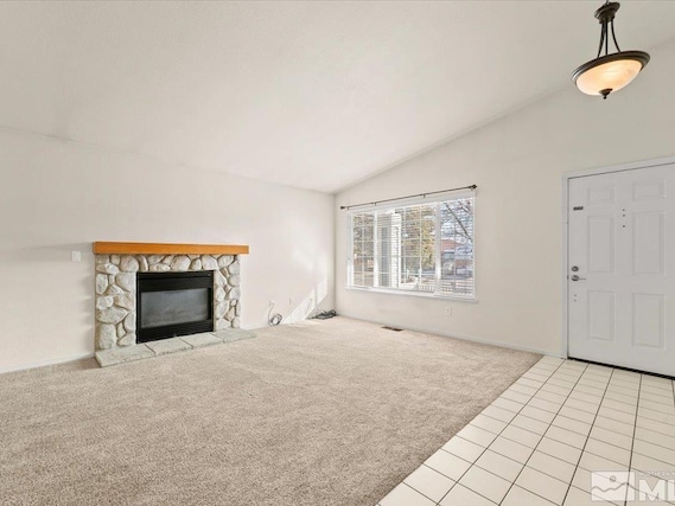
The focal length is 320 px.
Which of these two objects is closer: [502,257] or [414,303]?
[502,257]

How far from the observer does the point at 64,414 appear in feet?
7.91

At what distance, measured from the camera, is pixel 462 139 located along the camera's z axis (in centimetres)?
463

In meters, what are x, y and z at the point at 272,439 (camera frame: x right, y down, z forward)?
(-0.43, 1.22, 2.10)

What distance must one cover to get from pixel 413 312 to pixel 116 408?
13.2ft

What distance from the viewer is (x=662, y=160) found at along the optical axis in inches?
125

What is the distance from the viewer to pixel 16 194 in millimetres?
3329

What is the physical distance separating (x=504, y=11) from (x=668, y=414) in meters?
3.37

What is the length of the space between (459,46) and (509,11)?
0.43 metres

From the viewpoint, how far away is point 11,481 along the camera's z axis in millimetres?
1685

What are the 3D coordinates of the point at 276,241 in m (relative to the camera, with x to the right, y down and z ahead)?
(-1.05, -0.21, 5.60)

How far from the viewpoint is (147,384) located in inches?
117

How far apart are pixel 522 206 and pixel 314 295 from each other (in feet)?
12.3

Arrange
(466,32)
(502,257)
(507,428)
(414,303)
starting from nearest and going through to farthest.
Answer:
(507,428) → (466,32) → (502,257) → (414,303)

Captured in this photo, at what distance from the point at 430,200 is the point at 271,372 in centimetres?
339

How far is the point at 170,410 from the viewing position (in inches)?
97.9

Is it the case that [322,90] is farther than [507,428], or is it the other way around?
[322,90]

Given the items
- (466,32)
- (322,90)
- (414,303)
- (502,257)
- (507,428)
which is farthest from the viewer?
(414,303)

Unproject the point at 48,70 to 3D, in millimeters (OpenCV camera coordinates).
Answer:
(-2379, -1502, 2628)

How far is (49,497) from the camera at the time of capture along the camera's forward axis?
5.19 ft

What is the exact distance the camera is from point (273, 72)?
2967 millimetres

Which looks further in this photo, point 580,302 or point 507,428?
point 580,302

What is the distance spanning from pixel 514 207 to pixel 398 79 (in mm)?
2203
